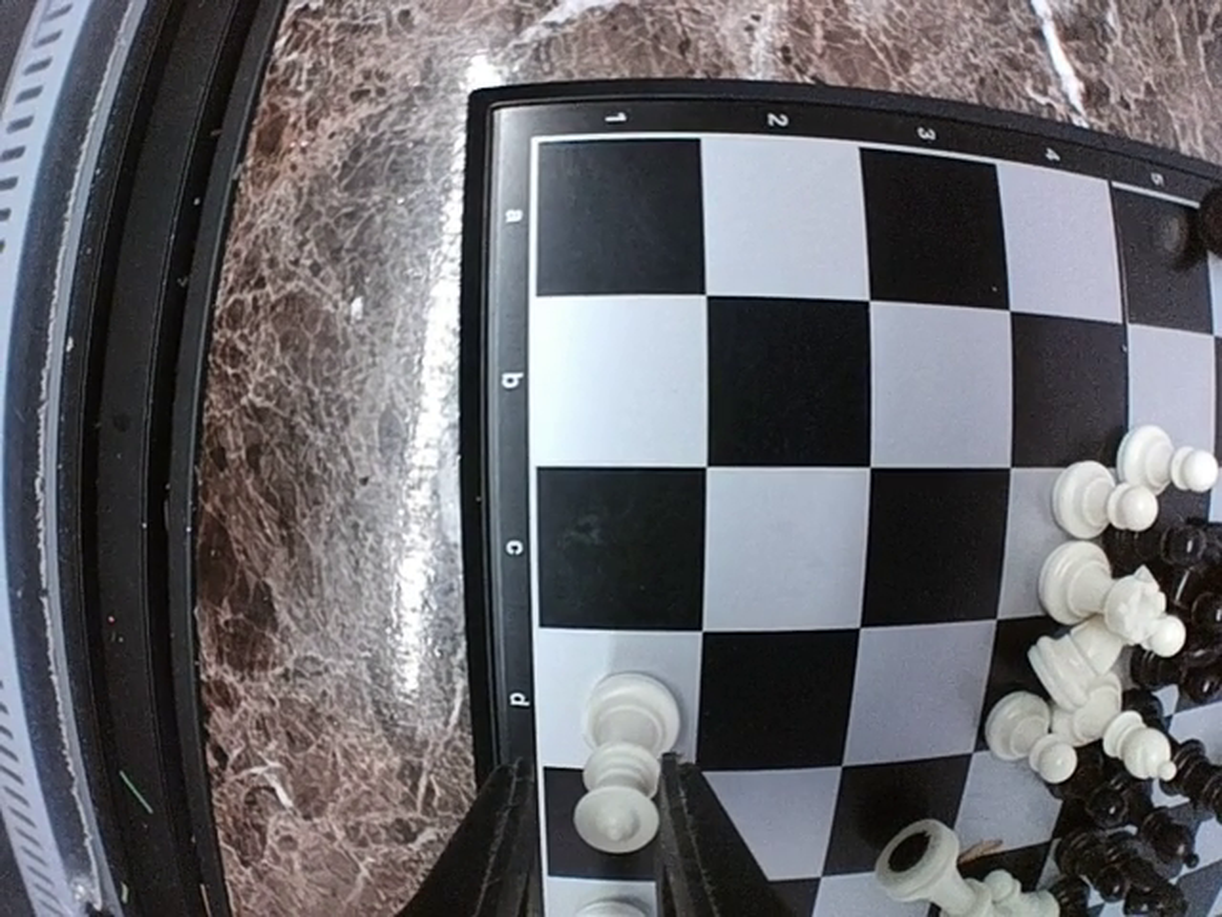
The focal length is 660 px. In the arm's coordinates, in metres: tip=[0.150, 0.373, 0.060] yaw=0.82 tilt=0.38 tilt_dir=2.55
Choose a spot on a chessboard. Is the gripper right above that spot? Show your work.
Chessboard: at (799, 339)
Spot straight below the gripper: (595, 791)
Offset right in the picture: about 0.036 m
Offset up in the picture: about 0.072 m
Picture right, in the arm's axes = (cos(yaw), sin(yaw)) = (cos(0.82), sin(0.82)) = (0.682, 0.731)
Picture up, in the arm's axes = (-sin(yaw), cos(yaw)) = (-0.731, 0.682)
Move = offset right * picture right + offset up * picture up = 0.036 * (0.682, 0.731) + 0.072 * (-0.731, 0.682) = (-0.028, 0.075) m
Target = tip + move = (0.150, 0.373) + (-0.028, 0.075) = (0.122, 0.448) m
Distance to move = sqrt((-0.028)^2 + 0.075^2) = 0.080 m
Lined up (within 0.02 m)? 0.080 >= 0.02, so no
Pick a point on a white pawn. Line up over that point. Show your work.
White pawn: at (1089, 497)
Spot straight below the gripper: (595, 791)
Offset right in the picture: about 0.096 m
Offset up in the picture: about 0.043 m
Picture right, in the arm's axes = (cos(yaw), sin(yaw)) = (cos(0.82), sin(0.82)) = (0.682, 0.731)
Picture up, in the arm's axes = (-sin(yaw), cos(yaw)) = (-0.731, 0.682)
Move = offset right * picture right + offset up * picture up = 0.096 * (0.682, 0.731) + 0.043 * (-0.731, 0.682) = (0.034, 0.100) m
Target = tip + move = (0.150, 0.373) + (0.034, 0.100) = (0.184, 0.473) m
Distance to move = sqrt(0.034^2 + 0.100^2) = 0.106 m
Lined up to begin with (within 0.02 m)? 0.106 >= 0.02, so no
